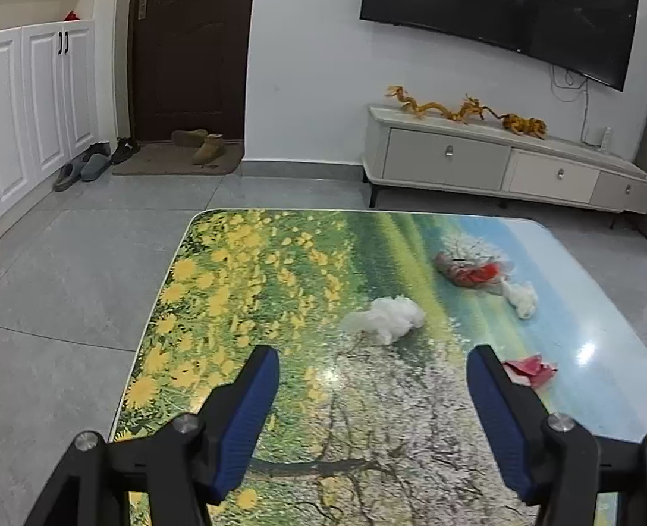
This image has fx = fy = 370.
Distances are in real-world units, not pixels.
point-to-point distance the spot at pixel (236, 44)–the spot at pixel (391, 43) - 1.05 meters.
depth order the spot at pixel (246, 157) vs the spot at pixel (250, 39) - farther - The spot at pixel (246, 157).
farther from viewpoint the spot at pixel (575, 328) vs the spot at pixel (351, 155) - The spot at pixel (351, 155).
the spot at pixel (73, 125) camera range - 1.71 meters.
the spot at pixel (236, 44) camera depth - 1.94 meters.
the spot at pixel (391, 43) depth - 1.45 meters.
